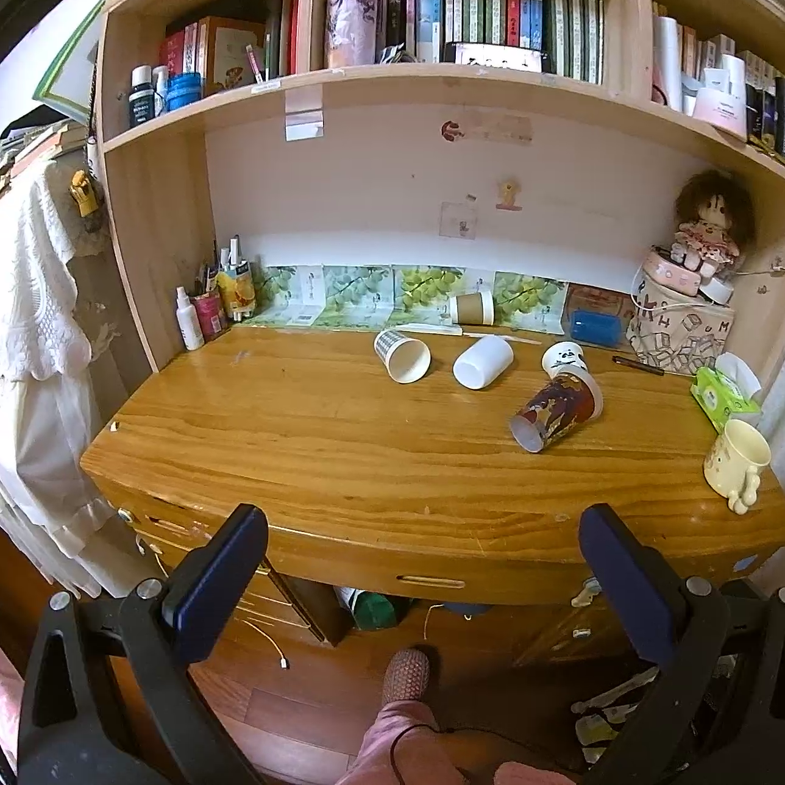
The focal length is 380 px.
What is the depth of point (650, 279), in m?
0.597
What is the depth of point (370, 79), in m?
0.523
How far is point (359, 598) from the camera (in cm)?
82.7
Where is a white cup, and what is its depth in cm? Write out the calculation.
Pixel: (481, 362)
Endpoints: (469, 347), (496, 377)
Size in pixels = sqrt((496 - 469)**2 + (377 - 347)**2) = 40 px
Physical size ~ 6.1 cm
Depth = focal length * physical size / size in pixels = 380 * 6.1 / 40 = 58.0 cm
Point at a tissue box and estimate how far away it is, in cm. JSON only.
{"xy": [718, 395], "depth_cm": 50.1}
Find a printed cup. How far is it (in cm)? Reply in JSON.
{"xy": [569, 401], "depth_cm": 48.2}
